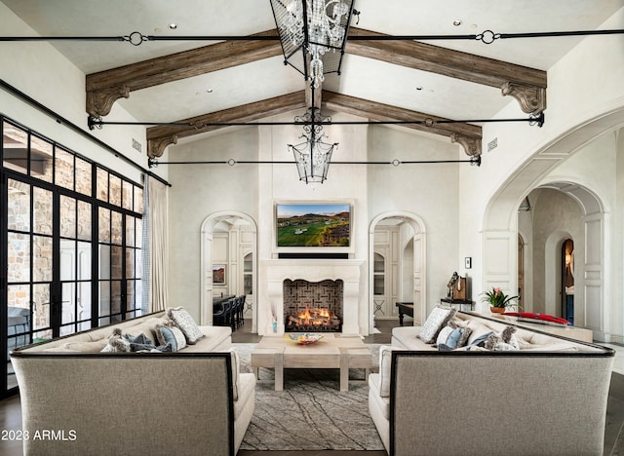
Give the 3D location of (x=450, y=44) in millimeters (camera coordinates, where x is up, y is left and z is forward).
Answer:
(2429, -1836, 6355)

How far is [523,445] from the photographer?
130 inches

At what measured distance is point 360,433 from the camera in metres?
4.02

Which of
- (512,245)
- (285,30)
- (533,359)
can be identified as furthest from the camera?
(512,245)

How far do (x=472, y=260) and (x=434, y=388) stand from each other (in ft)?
21.1

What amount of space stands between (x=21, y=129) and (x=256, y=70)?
12.4 ft

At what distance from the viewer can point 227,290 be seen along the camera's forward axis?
1347 cm

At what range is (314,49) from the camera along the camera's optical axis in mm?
2842

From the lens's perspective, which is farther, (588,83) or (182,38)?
(588,83)

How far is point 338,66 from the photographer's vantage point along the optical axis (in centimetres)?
327

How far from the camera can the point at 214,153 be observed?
10414 mm

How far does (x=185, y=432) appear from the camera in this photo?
3.23 m

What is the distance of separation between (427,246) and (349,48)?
4.88 meters

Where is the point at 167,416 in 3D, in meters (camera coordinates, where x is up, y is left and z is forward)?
(-1.27, 0.97, 3.22)

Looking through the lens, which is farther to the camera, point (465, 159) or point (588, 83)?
point (465, 159)

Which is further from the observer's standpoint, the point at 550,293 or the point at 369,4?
the point at 550,293

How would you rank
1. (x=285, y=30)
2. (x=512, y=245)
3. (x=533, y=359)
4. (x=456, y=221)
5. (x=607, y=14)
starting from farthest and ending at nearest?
(x=456, y=221), (x=512, y=245), (x=607, y=14), (x=533, y=359), (x=285, y=30)

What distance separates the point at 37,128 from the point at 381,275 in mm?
10056

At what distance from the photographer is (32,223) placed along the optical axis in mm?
5320

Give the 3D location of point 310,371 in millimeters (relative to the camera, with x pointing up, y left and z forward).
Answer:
(-1852, 19, 6191)

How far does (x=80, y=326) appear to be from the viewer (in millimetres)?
6348

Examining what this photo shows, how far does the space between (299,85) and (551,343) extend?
6579 mm

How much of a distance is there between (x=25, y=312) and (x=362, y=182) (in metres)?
6.58
